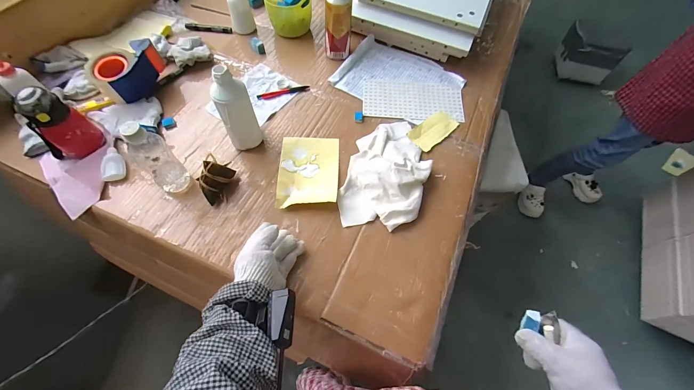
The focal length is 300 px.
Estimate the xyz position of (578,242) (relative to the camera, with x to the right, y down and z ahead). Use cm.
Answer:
(130.8, 27.0, 168.6)

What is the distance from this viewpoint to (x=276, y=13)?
787 millimetres

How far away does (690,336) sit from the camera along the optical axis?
1.219 m

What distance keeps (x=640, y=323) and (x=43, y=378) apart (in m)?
2.424

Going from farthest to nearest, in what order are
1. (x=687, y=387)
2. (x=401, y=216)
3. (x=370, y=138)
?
1. (x=687, y=387)
2. (x=370, y=138)
3. (x=401, y=216)

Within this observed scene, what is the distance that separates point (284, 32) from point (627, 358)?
2.056 meters

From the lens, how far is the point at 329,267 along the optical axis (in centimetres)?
54.0

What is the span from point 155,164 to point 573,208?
208.3 centimetres

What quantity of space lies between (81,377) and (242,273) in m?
1.225

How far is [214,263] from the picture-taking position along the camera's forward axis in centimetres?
54.0

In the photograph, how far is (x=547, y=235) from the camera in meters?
1.627

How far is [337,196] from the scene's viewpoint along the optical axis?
59.8 cm

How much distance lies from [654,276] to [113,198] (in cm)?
200.4

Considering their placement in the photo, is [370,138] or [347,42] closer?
[370,138]

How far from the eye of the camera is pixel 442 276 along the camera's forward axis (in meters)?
0.540

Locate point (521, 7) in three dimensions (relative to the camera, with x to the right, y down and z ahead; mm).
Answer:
(581, -624, 991)

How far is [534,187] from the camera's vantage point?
1630 millimetres

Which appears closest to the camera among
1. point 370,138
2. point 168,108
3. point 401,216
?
point 401,216

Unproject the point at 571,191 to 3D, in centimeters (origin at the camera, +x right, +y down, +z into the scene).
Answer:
(134.2, -2.4, 178.0)

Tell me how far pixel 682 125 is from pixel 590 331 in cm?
102.7

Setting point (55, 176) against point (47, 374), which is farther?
point (47, 374)

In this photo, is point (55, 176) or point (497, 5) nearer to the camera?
point (55, 176)

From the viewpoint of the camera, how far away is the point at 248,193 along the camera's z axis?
0.604 meters
